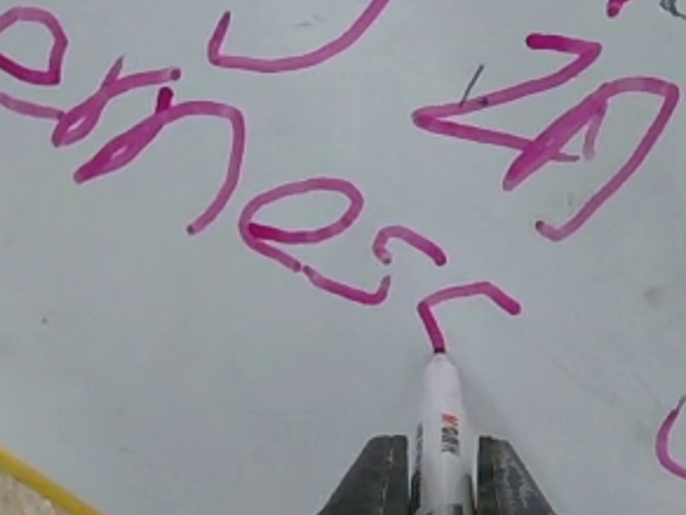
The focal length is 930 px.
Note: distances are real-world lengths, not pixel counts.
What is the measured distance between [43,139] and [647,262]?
4.98 inches

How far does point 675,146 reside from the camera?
0.170m

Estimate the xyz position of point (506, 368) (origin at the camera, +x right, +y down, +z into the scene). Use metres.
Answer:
(0.035, 0.023, 0.193)

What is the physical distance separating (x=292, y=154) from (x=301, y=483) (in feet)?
0.268

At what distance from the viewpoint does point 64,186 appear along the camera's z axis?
0.675ft

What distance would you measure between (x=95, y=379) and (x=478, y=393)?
9.1cm

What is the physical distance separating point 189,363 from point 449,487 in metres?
0.106

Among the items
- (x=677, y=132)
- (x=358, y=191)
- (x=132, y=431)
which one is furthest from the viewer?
(x=132, y=431)

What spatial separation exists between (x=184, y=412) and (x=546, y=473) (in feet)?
0.282

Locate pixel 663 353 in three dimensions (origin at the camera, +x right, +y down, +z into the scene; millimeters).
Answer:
(67, 20, 186)

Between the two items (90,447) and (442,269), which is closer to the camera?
(442,269)

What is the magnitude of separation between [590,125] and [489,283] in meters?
0.037

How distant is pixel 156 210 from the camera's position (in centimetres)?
20.3

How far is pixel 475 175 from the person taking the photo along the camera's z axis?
0.183 meters

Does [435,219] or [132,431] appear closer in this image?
[435,219]

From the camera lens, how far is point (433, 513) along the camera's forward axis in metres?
0.113

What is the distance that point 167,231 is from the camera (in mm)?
204

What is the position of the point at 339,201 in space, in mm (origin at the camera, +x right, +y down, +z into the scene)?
(0, -11, 192)

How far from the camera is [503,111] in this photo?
17.7 cm

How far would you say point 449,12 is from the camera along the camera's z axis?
17.3 cm

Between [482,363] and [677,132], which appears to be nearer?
[677,132]

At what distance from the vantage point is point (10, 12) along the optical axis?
194 millimetres

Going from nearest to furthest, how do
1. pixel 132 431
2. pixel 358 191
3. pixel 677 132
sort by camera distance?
pixel 677 132, pixel 358 191, pixel 132 431
